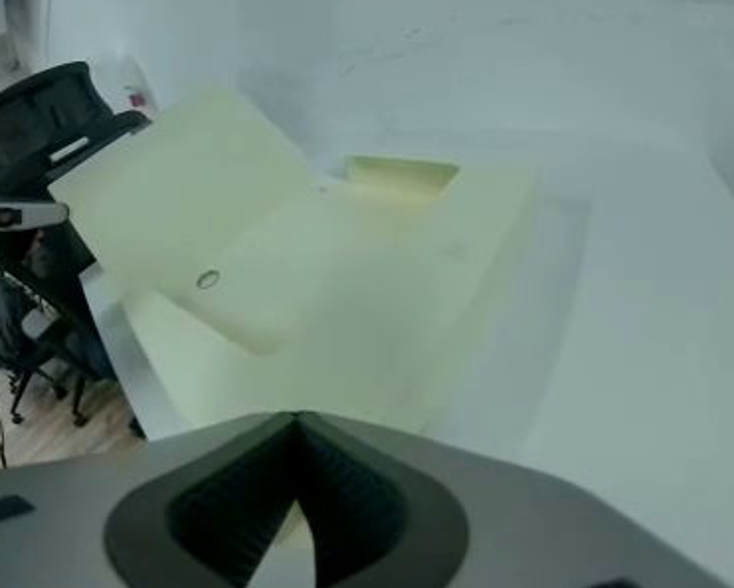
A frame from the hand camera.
Prompt: How far are pixel <220, 464> and the folder at <266, 236> from each other, in inches? (Use n/a if it's out of view.)
Response: 12.5 inches.

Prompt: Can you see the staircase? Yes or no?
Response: No.

